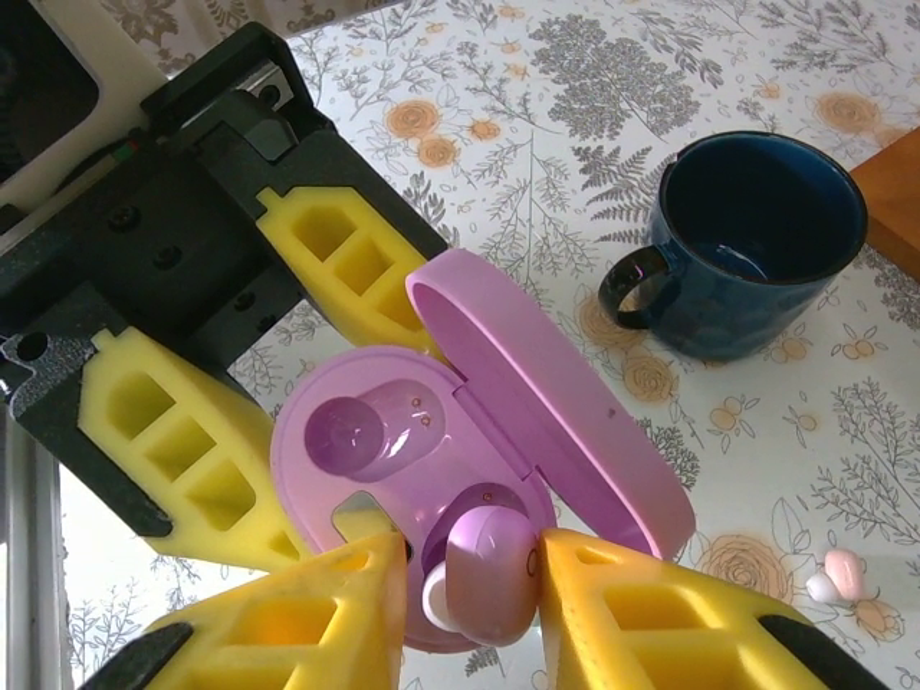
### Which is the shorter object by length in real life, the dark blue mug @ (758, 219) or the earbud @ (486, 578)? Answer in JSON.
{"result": "earbud"}

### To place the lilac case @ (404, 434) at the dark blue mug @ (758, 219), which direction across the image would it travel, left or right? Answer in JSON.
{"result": "right"}

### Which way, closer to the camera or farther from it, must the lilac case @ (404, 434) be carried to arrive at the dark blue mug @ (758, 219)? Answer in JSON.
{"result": "farther"}

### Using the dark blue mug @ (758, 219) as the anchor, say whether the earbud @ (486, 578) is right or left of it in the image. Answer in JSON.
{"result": "left"}

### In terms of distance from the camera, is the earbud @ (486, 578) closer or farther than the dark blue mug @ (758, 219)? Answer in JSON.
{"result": "closer"}

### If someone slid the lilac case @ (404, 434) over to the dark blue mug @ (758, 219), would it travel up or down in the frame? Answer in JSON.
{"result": "up"}

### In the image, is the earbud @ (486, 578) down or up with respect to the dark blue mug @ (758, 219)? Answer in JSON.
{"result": "down"}

